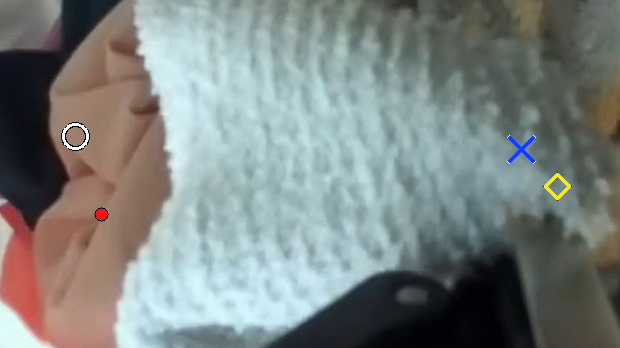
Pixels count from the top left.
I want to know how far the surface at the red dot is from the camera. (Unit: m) 0.282m.
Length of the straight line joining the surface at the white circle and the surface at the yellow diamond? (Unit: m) 0.197m.
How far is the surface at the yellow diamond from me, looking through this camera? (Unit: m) 0.123m.
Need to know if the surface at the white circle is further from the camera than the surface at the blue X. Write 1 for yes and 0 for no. 1
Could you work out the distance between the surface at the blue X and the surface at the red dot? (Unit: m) 0.184m.
